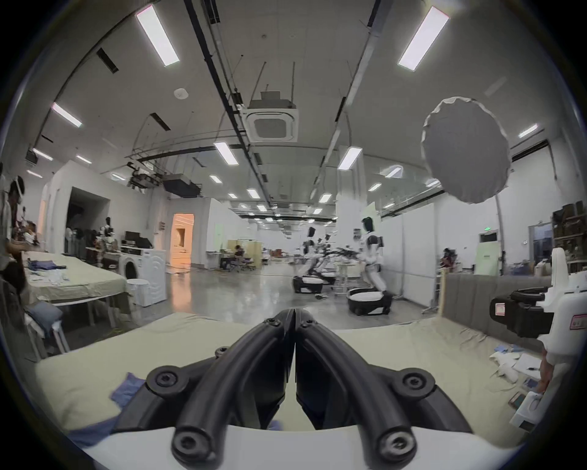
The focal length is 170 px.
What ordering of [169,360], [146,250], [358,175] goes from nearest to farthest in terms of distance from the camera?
[169,360]
[146,250]
[358,175]

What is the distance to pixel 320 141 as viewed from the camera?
19.976ft

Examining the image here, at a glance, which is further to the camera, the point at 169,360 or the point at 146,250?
the point at 146,250

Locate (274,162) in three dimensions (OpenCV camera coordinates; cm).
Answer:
(-94.5, -352.2, 788.9)

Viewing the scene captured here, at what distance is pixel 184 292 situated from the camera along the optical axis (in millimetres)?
3038

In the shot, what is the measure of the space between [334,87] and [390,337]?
5318 millimetres

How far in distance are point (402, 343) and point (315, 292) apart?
3230 millimetres

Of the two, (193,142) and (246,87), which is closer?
(246,87)

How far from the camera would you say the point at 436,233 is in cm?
217.0

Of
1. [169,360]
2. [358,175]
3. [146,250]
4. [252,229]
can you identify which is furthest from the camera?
[252,229]

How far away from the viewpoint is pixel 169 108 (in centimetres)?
368.7

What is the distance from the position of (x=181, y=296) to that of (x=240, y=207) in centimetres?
650.8

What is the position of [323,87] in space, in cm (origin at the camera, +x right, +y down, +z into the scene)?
(80.4, -399.2, 350.8)

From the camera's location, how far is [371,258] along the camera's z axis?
2.424m

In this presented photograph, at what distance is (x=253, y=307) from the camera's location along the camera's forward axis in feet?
9.153

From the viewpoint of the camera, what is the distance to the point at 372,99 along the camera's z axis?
3605 mm

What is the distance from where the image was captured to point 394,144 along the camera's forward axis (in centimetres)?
548.9

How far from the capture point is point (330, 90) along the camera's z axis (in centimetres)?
359.5

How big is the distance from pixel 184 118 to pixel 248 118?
3.959 meters

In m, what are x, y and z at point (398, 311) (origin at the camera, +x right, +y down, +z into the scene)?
(1.737, 1.259, 2.380)

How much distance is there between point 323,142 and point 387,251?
4797 mm

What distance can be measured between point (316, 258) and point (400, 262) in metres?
1.932
